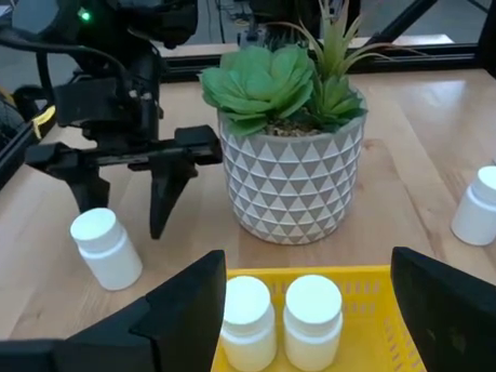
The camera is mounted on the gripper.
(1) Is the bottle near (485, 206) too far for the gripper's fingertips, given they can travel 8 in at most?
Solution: Yes
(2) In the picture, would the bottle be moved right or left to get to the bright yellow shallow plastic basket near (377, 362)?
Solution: left
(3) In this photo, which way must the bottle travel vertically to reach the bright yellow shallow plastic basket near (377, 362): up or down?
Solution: down
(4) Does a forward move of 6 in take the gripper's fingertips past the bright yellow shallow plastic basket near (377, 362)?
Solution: Yes
